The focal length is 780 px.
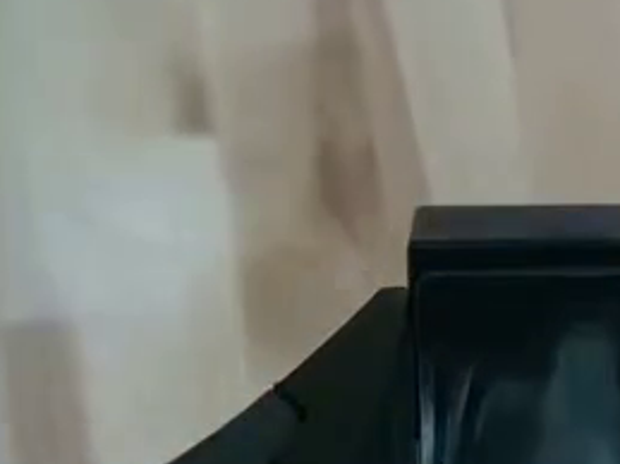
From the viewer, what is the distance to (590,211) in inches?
3.89

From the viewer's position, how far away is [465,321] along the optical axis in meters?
0.092

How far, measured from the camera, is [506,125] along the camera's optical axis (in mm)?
226

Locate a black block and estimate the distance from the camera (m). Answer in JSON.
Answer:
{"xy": [542, 400], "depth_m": 0.093}

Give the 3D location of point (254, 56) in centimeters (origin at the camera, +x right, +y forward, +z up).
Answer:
(-1.5, 22.9, 5.0)

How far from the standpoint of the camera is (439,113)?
0.226m

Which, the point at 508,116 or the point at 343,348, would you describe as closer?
the point at 343,348

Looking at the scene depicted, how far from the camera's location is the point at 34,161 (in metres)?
0.230

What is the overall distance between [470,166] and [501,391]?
14.1cm

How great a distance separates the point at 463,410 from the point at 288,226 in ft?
0.451

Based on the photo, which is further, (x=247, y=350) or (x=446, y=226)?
(x=247, y=350)

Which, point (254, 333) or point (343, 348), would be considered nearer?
point (343, 348)

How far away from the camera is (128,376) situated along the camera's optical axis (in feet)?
0.750

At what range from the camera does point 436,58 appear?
22.7 centimetres

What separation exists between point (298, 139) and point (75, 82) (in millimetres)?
61

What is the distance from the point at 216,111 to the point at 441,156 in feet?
0.212

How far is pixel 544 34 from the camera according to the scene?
0.226 m

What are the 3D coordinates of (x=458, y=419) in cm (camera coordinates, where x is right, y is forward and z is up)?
(1.8, 9.5, -2.3)
